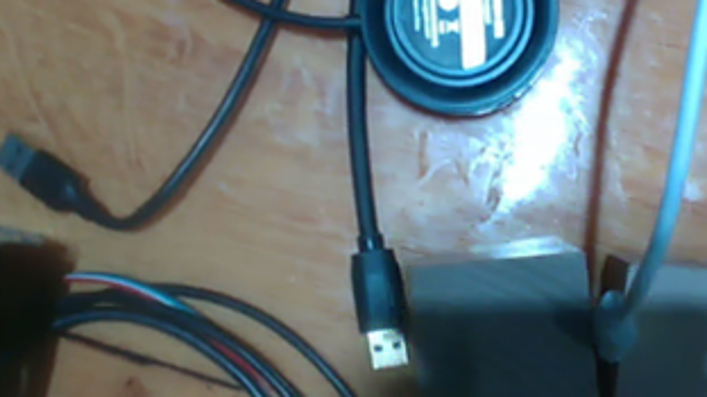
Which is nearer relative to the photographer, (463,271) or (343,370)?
(463,271)

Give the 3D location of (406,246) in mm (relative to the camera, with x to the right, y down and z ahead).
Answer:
(17, 15, 328)

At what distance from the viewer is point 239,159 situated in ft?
1.098

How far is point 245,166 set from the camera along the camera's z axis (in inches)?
13.17

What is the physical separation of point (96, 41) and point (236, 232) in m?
0.076

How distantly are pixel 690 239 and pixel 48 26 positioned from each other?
21.7 centimetres

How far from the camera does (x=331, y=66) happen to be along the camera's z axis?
0.331 metres

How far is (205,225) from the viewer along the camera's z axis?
336 mm

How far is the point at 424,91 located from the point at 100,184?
4.38 inches

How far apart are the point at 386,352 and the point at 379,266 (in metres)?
0.027

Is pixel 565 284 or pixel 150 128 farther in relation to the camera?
pixel 150 128

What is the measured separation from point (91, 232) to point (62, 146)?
29 mm

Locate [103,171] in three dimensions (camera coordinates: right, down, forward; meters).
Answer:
(-0.080, -0.009, 0.340)

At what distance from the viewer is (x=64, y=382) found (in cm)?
34.1

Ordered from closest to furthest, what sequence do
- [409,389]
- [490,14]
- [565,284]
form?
[565,284] → [490,14] → [409,389]

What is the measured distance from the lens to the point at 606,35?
1.051 ft

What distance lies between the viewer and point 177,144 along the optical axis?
1.107 ft

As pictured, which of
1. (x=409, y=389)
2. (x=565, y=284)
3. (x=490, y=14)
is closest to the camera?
(x=565, y=284)

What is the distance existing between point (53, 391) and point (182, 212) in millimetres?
71

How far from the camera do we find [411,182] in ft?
1.075

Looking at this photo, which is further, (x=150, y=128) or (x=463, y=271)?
(x=150, y=128)

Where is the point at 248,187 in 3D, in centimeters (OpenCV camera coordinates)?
(-3.4, -0.4, 33.4)

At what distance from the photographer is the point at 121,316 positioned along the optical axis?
0.331 meters
